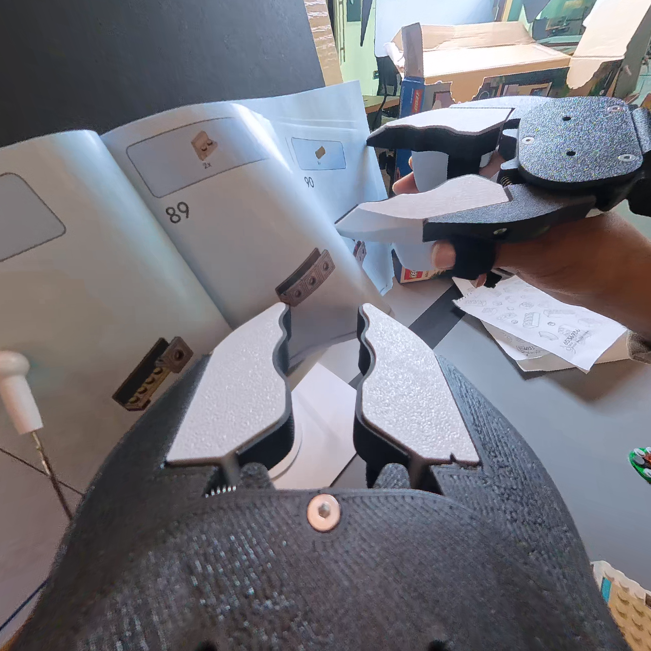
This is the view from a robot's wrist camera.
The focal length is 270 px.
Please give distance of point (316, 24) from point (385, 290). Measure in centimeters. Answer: 17.6 cm
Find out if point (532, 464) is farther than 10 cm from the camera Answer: no
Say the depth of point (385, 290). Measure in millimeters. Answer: 231 mm
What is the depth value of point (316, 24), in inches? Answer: 6.5 in
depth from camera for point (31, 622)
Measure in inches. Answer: 1.6 in
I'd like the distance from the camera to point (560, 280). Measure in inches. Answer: 6.7 in
